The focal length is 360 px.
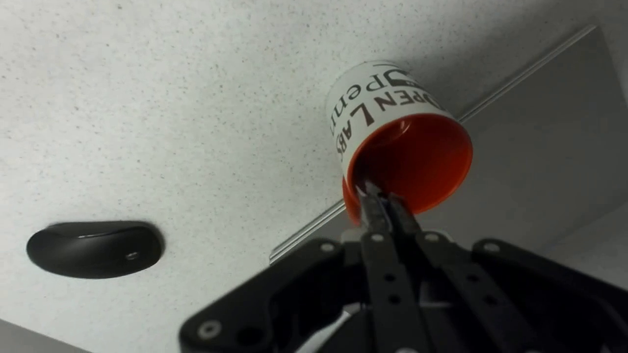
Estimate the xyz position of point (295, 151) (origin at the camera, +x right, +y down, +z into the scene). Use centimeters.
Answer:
(-1.9, -2.4, 32.8)

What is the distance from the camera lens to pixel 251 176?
0.338 metres

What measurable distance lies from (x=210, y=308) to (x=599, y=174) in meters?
0.431

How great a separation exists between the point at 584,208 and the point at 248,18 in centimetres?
40.7

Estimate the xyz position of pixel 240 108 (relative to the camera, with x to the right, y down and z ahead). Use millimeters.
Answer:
(-63, -57, 296)

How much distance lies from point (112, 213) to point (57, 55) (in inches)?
5.82

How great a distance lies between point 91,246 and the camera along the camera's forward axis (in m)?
0.333

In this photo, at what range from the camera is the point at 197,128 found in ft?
0.990

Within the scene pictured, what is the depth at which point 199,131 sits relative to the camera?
0.303 metres

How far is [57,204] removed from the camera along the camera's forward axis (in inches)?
12.91

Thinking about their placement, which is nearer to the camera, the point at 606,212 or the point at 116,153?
the point at 116,153

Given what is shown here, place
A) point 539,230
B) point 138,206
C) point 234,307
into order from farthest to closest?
point 539,230, point 138,206, point 234,307

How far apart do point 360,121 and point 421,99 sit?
0.041 metres

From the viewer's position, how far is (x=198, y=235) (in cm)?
37.1

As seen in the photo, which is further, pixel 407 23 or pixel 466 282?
pixel 407 23

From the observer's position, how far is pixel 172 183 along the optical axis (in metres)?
0.331

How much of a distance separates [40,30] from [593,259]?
56.8cm

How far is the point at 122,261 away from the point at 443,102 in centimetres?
33.5

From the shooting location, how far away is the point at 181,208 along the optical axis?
0.348 metres

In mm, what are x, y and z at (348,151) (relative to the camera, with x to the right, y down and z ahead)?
(21, -17, 233)

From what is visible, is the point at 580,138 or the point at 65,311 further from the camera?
the point at 65,311

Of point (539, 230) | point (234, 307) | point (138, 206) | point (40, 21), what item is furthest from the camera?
point (539, 230)

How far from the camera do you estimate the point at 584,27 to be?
0.296 meters
